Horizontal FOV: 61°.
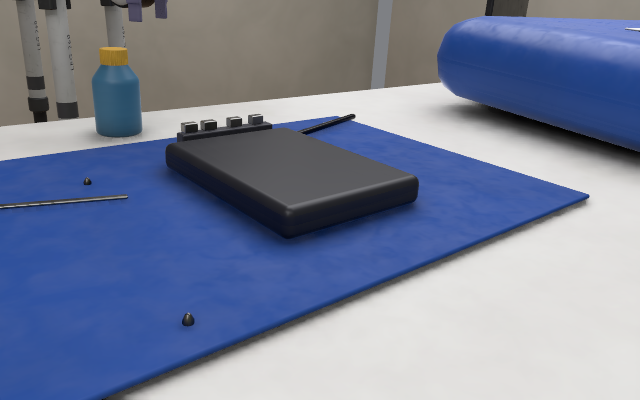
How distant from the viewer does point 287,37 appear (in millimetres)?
3262

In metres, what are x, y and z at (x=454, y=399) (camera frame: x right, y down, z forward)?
(0.097, 0.144, 0.393)

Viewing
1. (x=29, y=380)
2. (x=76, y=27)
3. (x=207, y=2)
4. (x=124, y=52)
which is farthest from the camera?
(x=207, y=2)

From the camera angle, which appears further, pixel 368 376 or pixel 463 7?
pixel 463 7

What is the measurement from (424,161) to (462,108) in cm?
55.3

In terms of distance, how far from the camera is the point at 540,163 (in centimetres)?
96.8

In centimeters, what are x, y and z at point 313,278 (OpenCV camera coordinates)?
(-0.6, 7.5, 52.2)

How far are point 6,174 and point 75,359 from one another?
448mm

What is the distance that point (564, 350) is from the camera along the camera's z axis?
0.455 m

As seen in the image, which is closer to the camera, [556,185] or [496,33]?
[556,185]

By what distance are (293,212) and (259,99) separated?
9.129 ft

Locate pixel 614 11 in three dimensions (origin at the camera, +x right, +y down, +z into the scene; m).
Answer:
(1.323, -0.847, 2.454)

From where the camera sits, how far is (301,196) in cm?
61.1

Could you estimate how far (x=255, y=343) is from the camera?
44.1 centimetres

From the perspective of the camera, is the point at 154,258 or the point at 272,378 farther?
the point at 154,258

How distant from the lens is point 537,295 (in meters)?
0.537

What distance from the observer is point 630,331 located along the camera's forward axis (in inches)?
19.19

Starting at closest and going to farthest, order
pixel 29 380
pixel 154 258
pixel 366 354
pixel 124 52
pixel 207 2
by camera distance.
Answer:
pixel 29 380, pixel 366 354, pixel 154 258, pixel 124 52, pixel 207 2

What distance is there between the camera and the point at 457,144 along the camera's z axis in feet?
3.470

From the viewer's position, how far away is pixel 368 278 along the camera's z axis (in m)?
0.528

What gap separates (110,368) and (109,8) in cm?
143.2

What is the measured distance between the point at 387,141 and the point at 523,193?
297 millimetres

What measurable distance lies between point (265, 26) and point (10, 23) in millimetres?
1315
